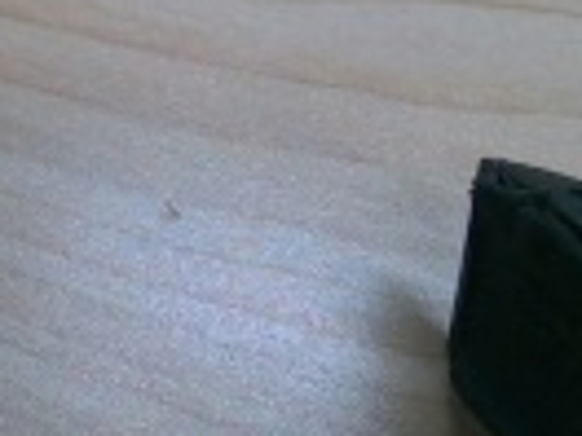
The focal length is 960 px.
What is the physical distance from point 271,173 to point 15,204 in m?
0.031

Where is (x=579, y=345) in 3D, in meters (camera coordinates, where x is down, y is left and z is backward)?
(0.010, -0.021, -0.081)

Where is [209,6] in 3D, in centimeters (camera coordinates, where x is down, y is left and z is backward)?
(-2.8, 1.1, -12.9)

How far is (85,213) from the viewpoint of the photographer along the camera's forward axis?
0.366 feet

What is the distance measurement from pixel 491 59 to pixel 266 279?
45 mm

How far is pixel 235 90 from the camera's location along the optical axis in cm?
12.4

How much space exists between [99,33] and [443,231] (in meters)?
0.050

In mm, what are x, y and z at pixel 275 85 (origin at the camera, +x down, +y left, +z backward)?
(-17, 2, -125)

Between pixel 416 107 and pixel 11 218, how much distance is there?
0.053 metres

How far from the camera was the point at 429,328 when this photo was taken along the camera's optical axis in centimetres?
11.4

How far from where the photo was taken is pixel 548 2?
0.140 meters

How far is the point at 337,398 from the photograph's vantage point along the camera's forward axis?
108 millimetres

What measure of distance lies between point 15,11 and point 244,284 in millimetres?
48

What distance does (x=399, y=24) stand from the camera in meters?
0.134

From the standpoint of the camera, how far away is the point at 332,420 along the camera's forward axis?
0.107m

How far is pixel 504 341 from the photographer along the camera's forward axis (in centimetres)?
9.0

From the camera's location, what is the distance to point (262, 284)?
0.112m
